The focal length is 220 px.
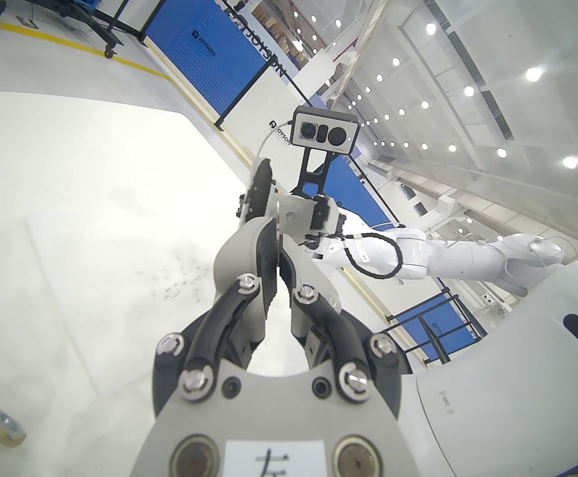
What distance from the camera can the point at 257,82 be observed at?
2.837 meters

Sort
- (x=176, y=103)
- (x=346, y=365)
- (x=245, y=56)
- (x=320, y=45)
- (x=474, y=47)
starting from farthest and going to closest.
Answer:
(x=320, y=45)
(x=474, y=47)
(x=245, y=56)
(x=176, y=103)
(x=346, y=365)

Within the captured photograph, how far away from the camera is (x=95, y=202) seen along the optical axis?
274 mm

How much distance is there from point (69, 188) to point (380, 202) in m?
3.650

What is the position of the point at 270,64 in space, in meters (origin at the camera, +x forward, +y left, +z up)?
(2.721, 0.136, 2.262)

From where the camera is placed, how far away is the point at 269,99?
114.61 inches

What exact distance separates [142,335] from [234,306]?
0.223 meters

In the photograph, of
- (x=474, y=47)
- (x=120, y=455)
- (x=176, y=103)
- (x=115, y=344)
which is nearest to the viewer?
(x=120, y=455)

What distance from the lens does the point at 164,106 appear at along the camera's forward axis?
2.175 metres

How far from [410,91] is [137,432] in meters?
7.059

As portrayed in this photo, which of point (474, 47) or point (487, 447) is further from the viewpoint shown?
point (474, 47)

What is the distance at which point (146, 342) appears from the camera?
0.766ft

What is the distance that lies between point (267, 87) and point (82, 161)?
126.25 inches

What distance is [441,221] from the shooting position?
5.351 metres

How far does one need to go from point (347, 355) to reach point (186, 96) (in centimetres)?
365.2

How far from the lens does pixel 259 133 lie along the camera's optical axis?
3137 mm

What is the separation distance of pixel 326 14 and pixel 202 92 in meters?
4.232

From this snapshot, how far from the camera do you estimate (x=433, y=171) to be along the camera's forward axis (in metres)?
5.851

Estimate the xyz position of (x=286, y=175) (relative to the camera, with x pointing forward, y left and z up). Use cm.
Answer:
(334.3, -7.8, 97.5)

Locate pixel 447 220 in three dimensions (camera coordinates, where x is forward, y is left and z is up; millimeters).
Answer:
(5272, -4181, 470)

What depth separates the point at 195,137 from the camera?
2.077ft

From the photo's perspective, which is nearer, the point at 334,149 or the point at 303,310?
the point at 303,310

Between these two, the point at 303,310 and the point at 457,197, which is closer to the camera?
the point at 303,310
